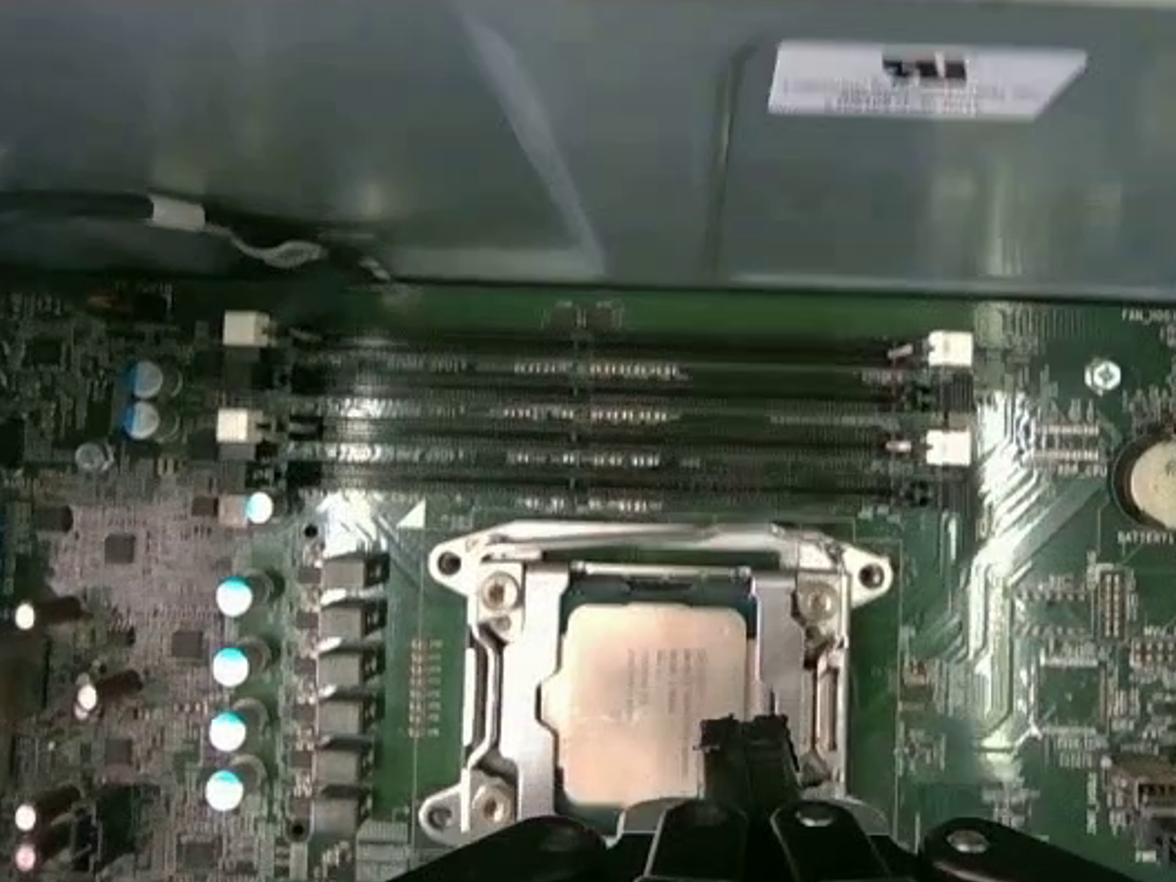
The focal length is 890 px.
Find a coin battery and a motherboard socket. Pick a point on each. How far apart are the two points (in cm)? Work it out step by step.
Coin battery: at (1161, 482), depth: about 19.3 cm
Motherboard socket: at (497, 624), depth: about 19.4 cm
Offset across the image: about 14.9 cm
Depth offset = 19.4 - 19.3 = 0.1 cm
Distance = sqrt(offset across the image^2 + depth offset^2) = sqrt(14.9^2 + 0.1^2) = 14.9 cm
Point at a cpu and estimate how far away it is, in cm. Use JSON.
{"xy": [638, 691], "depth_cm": 18.8}
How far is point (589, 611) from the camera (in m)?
0.189
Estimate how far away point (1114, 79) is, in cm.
8.8
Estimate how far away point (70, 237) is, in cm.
16.6
